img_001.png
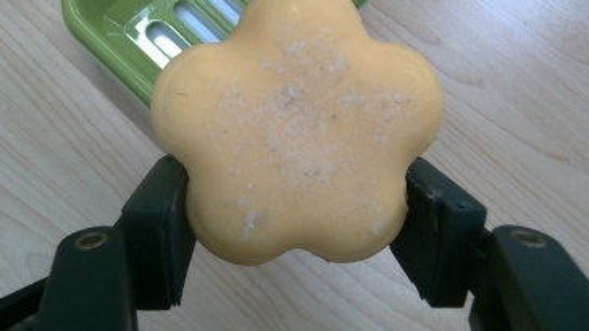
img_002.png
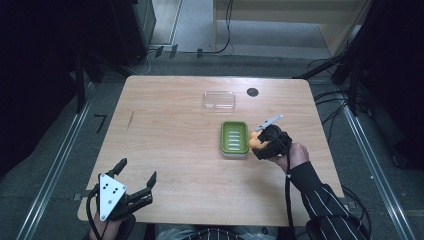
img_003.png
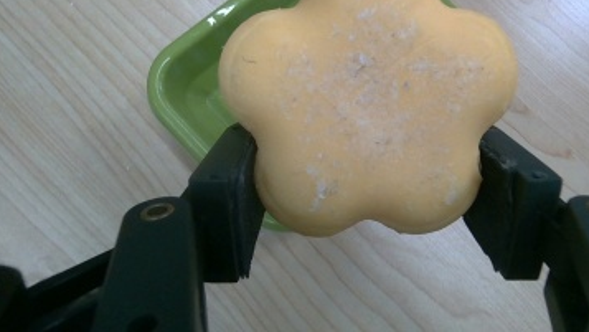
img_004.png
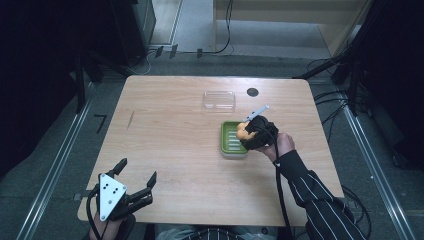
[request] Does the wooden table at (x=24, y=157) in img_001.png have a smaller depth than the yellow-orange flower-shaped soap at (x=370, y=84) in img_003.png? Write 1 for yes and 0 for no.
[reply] 0
